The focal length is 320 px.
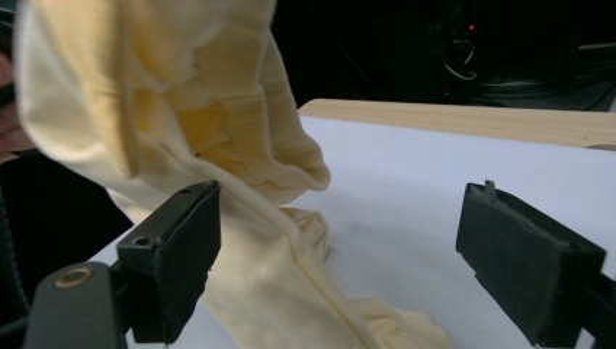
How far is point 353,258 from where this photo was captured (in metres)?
0.320

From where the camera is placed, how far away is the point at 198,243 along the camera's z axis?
0.270 feet

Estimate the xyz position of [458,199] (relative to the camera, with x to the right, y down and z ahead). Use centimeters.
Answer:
(15.5, 2.6, 32.4)

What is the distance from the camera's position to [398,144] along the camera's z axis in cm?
44.0

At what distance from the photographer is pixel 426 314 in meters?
0.242

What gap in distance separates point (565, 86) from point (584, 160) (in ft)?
4.841

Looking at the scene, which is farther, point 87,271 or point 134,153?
point 134,153

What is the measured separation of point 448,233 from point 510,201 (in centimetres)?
23.8

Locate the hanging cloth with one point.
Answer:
(220,146)

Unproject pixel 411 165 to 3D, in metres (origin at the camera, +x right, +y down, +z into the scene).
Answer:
(0.131, -0.012, 0.396)

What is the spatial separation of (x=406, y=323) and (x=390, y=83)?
4.609 ft

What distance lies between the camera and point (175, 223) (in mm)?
72

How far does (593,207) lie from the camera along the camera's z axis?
0.262 m

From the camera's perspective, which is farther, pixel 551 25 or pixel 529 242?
pixel 551 25

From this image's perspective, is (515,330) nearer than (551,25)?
Yes

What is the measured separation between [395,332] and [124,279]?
0.710ft

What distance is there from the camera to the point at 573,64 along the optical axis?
4.398 feet

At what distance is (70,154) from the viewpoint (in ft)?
0.373
